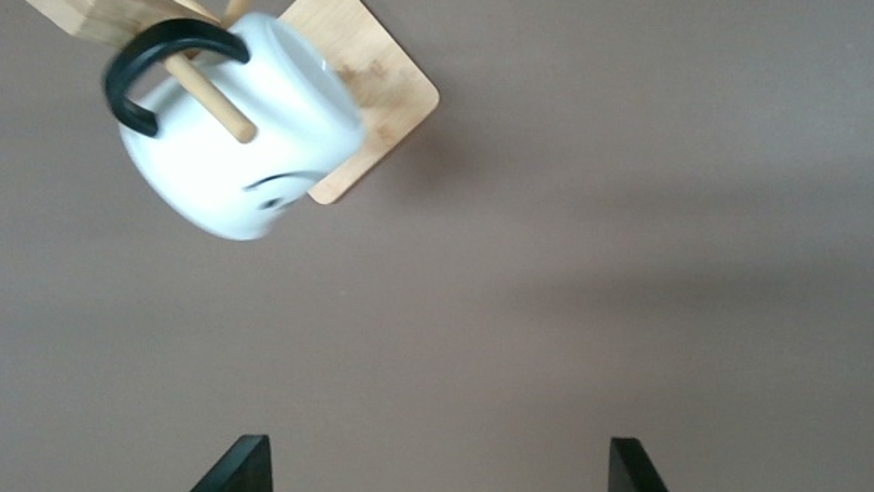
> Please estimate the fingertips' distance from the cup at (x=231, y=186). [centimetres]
~18.7 centimetres
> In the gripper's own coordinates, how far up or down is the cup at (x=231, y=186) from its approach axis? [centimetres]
8.3 centimetres up
